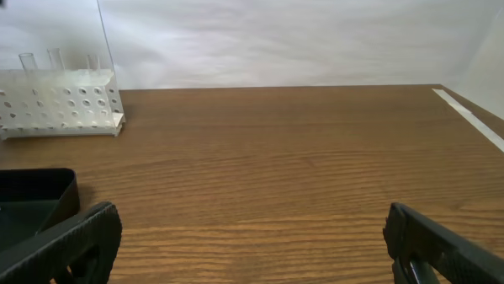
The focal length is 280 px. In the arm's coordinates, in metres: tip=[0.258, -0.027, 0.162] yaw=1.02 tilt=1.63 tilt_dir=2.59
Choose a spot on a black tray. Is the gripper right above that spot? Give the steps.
Black tray: pixel (35, 195)
Going straight down, the gripper lands: below the picture
Error right in the picture ≈ -0.262 m
Error up in the picture ≈ 0.151 m
Picture right, in the arm's axes = (cos(yaw), sin(yaw)) = (cos(1.02), sin(1.02)) = (0.523, 0.852)
Picture up, in the arm's axes = (-sin(yaw), cos(yaw)) = (-0.852, 0.523)
Move = error right × picture right + error up × picture up = -0.262 × (0.523, 0.852) + 0.151 × (-0.852, 0.523) = (-0.266, -0.144) m
Target = tip + move = (0.258, -0.027) + (-0.266, -0.144) = (-0.008, -0.171) m
Distance to move = √((-0.266)² + (-0.144)²) = 0.302 m
Lined up (within 0.02 m)? 0.302 ≥ 0.02, so no
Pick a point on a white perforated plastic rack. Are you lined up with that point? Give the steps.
White perforated plastic rack: pixel (57, 102)
Going straight down, the gripper lands: below the picture
Error right in the picture ≈ -0.314 m
Error up in the picture ≈ 0.292 m
Picture right, in the arm's axes = (cos(yaw), sin(yaw)) = (cos(1.02), sin(1.02)) = (0.523, 0.852)
Picture up, in the arm's axes = (-sin(yaw), cos(yaw)) = (-0.852, 0.523)
Move = error right × picture right + error up × picture up = -0.314 × (0.523, 0.852) + 0.292 × (-0.852, 0.523) = (-0.413, -0.115) m
Target = tip + move = (0.258, -0.027) + (-0.413, -0.115) = (-0.155, -0.142) m
Distance to move = √((-0.413)² + (-0.115)²) = 0.429 m
Lined up (within 0.02 m)? 0.429 ≥ 0.02, so no
